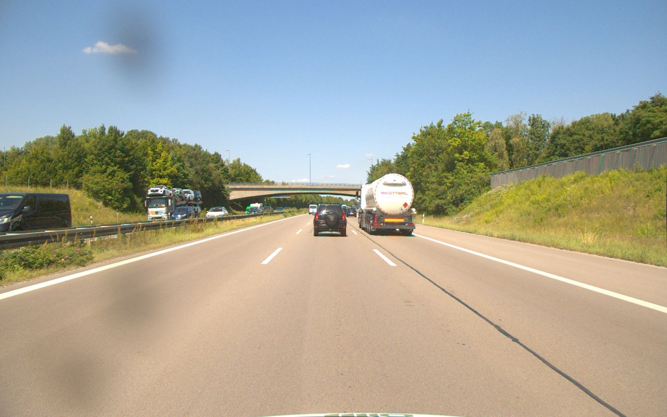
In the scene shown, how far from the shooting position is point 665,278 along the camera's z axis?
13332 mm

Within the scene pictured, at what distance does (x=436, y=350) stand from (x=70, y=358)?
12.4 ft

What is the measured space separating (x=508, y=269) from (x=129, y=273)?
9.30 meters

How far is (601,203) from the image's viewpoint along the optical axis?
32699 millimetres

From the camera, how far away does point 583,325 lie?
760 centimetres

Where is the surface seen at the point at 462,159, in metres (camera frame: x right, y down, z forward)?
(15.24, -5.34, 69.42)

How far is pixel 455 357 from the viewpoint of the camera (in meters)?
5.86

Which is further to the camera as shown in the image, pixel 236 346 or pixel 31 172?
pixel 31 172

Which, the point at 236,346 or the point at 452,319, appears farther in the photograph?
the point at 452,319

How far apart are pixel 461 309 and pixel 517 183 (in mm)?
48426

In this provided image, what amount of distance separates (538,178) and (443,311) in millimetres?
43073

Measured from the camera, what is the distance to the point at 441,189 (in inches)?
2707

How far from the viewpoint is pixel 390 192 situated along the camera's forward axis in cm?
3075

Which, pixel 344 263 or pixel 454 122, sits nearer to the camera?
pixel 344 263

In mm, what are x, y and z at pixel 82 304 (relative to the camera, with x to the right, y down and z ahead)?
(-3904, 1440, 8555)

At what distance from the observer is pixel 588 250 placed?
72.7 feet

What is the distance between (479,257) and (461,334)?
38.4 ft

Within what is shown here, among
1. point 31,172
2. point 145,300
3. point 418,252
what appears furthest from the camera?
point 31,172

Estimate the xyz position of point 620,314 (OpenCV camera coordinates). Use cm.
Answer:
(427, 157, 849)

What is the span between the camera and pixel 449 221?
5573 centimetres

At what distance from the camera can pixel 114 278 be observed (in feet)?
38.4

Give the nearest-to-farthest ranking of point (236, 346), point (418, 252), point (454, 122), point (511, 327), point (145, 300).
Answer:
point (236, 346) → point (511, 327) → point (145, 300) → point (418, 252) → point (454, 122)

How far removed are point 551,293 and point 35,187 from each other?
67704 mm
